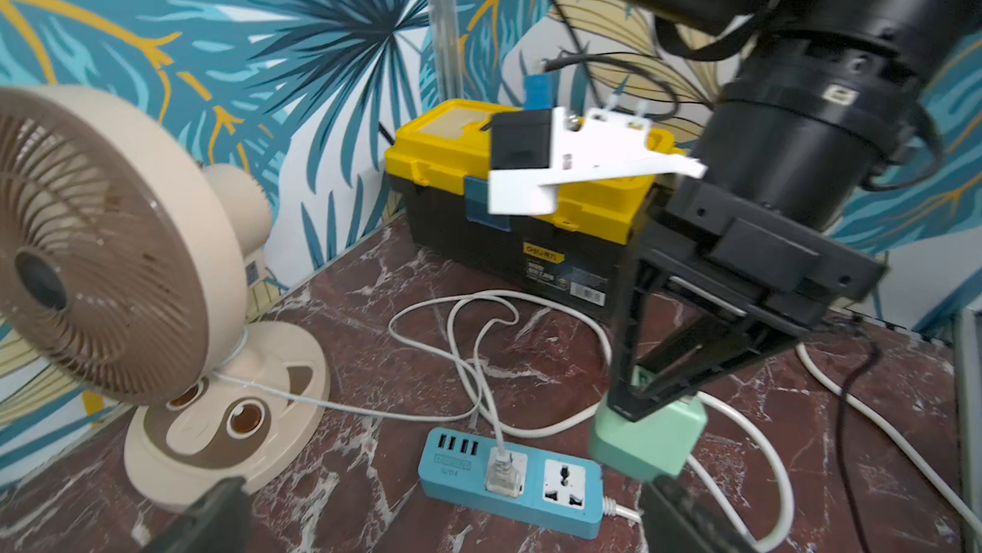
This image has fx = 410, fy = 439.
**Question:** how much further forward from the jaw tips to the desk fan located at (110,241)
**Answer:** Around 17.4 cm forward.

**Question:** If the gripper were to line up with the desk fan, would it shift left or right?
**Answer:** That's left.

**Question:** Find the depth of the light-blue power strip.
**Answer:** Somewhere near 35.3 cm.

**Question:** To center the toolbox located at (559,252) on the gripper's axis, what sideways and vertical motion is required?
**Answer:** It's 13.8 cm to the right and 12.0 cm down in the gripper's frame.

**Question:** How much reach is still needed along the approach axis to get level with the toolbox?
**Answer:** 37.2 cm or so.

